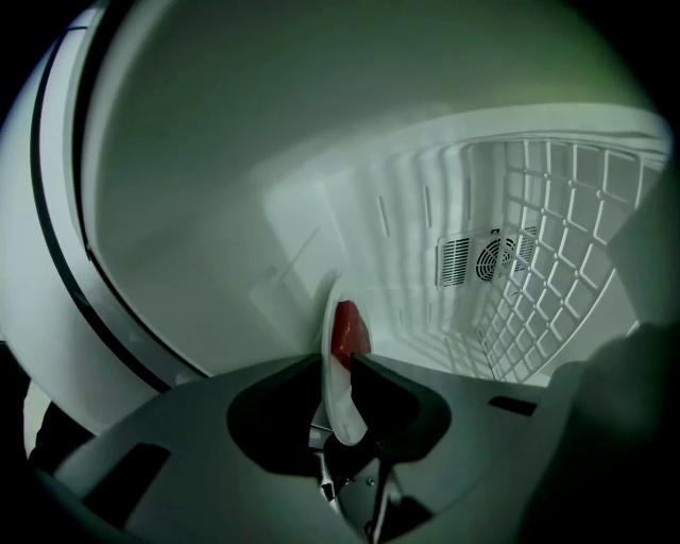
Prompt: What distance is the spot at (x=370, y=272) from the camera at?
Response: Maybe 25.1 centimeters.

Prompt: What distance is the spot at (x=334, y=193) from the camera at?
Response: Maybe 18.6 centimeters.

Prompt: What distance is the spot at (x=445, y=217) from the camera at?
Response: Maybe 18.5 centimeters.

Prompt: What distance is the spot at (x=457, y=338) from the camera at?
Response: Maybe 28.2 centimeters.

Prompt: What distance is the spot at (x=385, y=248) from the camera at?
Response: Maybe 22.3 centimeters.

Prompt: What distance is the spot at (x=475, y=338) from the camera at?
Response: Maybe 26.3 centimeters.

